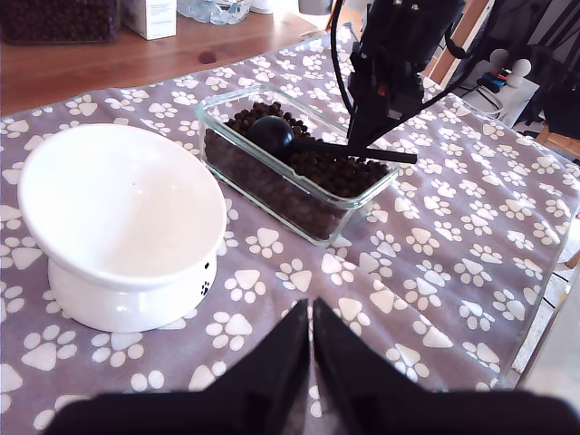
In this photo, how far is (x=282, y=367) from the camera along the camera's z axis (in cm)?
8.9

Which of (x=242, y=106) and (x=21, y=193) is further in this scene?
(x=242, y=106)

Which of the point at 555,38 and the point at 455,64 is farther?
the point at 555,38

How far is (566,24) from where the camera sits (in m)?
2.454

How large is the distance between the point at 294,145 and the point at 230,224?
0.099 metres

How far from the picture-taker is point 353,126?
1.215 ft

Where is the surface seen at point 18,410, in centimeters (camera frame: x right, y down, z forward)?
(-16.0, 10.9, 23.5)

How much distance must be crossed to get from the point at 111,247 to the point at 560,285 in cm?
41.9

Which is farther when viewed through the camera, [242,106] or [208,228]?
[242,106]

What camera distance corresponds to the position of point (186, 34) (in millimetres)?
655

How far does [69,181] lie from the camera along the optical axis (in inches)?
10.81

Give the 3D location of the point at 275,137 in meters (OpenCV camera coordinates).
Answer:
(-0.019, -0.080, 0.387)

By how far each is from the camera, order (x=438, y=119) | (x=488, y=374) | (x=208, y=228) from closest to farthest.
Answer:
1. (x=208, y=228)
2. (x=488, y=374)
3. (x=438, y=119)

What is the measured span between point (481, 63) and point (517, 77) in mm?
186

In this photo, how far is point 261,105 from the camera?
441mm

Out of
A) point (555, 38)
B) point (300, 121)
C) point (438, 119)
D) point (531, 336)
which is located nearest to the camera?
point (531, 336)

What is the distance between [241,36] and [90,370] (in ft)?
1.966

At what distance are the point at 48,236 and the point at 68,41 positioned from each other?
0.430m

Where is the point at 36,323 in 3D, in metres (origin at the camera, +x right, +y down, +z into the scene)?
(-0.172, 0.067, 0.273)

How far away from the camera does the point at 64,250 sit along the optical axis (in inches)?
9.17

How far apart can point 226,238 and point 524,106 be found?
207.4 cm

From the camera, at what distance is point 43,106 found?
1.437ft

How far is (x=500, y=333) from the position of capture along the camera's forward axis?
1.162 ft
